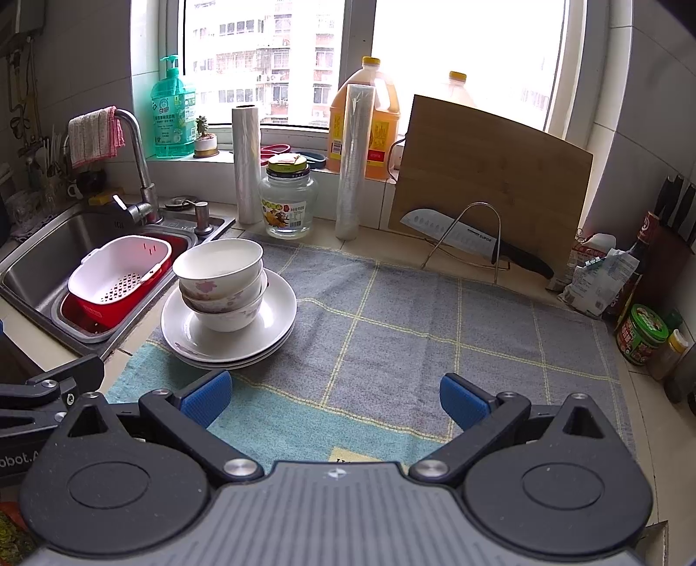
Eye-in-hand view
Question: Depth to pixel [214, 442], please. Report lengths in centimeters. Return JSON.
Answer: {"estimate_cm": 6.3}

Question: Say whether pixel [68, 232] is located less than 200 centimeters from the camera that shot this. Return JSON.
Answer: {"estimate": true}

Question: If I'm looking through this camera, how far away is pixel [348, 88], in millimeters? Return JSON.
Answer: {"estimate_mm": 454}

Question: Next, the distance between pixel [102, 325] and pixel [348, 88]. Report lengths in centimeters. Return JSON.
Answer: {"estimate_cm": 60.1}

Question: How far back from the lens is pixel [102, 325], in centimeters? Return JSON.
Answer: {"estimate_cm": 48.2}

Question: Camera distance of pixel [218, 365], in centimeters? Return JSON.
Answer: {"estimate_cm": 34.1}

